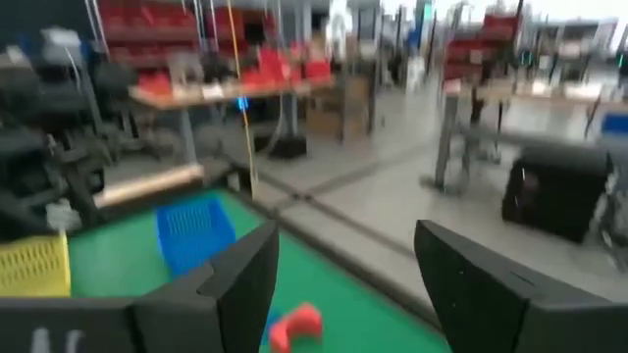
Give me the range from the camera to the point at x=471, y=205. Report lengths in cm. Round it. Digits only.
227
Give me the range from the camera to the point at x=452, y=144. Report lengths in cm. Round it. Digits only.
282
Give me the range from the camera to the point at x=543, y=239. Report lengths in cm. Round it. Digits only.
191
